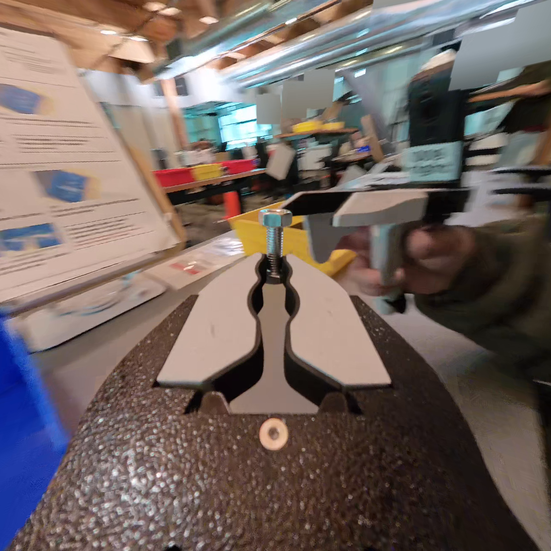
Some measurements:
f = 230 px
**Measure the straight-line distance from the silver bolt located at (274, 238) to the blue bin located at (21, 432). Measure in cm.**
36.3

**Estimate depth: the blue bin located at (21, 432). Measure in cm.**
25.5

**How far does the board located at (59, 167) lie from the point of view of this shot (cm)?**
36.5

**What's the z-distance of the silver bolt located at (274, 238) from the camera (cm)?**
12.8

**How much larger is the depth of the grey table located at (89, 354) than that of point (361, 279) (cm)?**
14.6

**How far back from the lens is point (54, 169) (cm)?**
36.1

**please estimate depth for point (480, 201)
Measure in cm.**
81.8

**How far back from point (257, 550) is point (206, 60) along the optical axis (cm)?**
465.5

